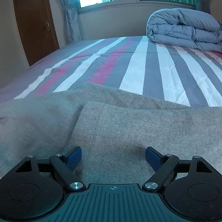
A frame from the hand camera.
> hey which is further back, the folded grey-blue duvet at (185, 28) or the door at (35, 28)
door
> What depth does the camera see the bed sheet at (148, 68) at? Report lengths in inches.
14.0
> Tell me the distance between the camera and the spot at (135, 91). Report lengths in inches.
10.6
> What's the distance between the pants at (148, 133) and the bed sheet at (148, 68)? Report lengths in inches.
10.2
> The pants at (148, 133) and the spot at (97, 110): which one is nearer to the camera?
pants at (148, 133)
